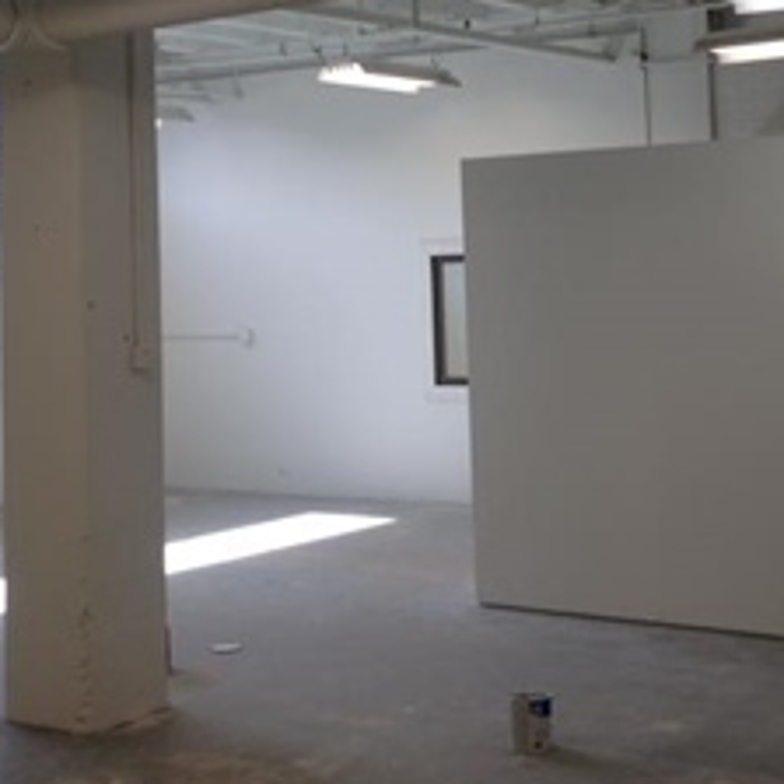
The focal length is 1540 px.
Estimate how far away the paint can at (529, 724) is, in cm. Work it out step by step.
Opposite edges: (531, 692), (531, 756)
Actual size: about 20.3 cm
Size in pixels = 756 - 692 = 64 px
Depth = focal length * actual size / size in pixels = 1540 * 20.3 / 64 = 488.5 cm
